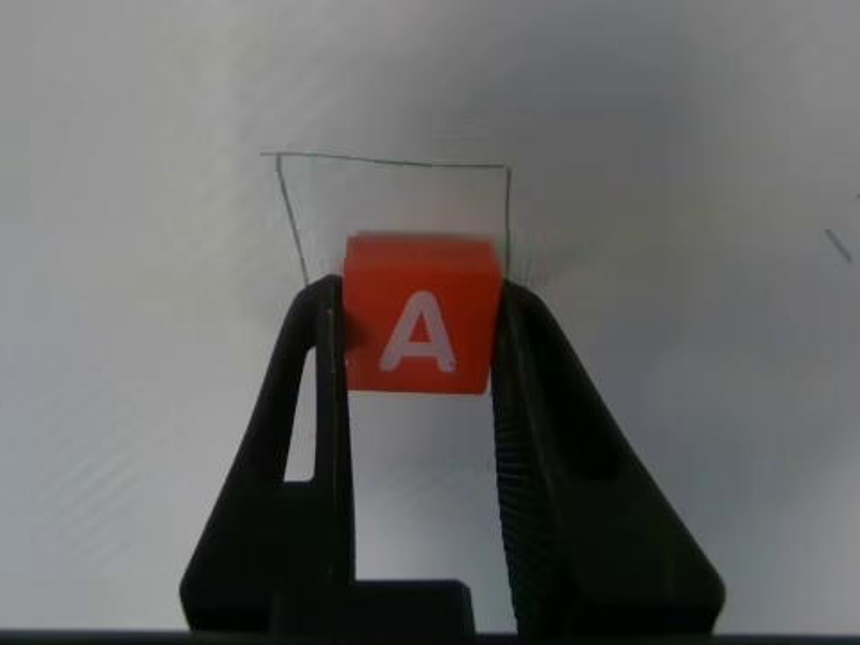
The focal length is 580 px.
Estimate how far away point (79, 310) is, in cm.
14.0
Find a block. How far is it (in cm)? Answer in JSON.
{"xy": [420, 278], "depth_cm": 10.8}
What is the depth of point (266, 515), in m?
0.074
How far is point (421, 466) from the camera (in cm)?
15.0
